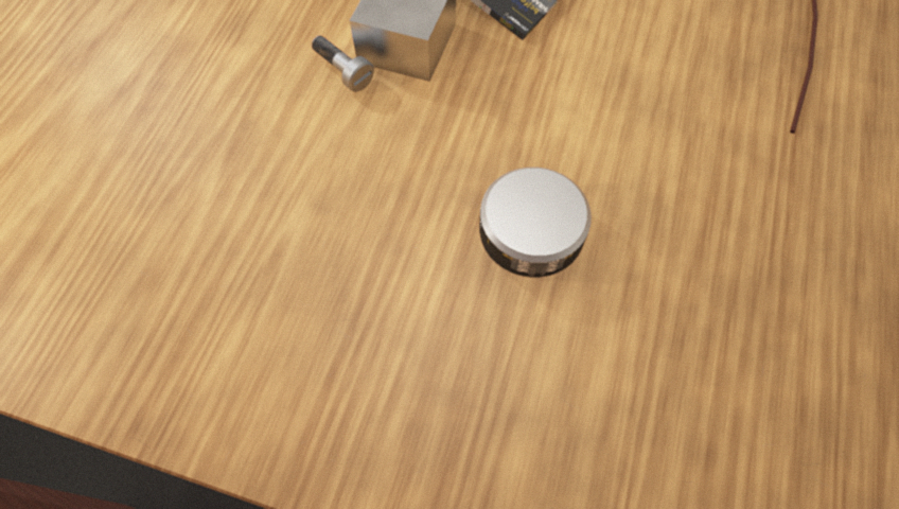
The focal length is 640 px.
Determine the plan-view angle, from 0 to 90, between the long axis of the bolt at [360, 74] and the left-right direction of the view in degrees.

Approximately 44 deg

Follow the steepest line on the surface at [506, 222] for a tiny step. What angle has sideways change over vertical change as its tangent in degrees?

Approximately 90 deg

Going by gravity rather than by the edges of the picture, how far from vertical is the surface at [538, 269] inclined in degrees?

Approximately 0 deg

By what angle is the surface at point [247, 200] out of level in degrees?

Approximately 0 deg

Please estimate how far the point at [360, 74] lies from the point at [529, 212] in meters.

Approximately 0.21m

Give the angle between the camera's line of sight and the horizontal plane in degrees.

Approximately 63 deg

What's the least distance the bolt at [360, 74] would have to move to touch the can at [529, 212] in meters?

Approximately 0.16m

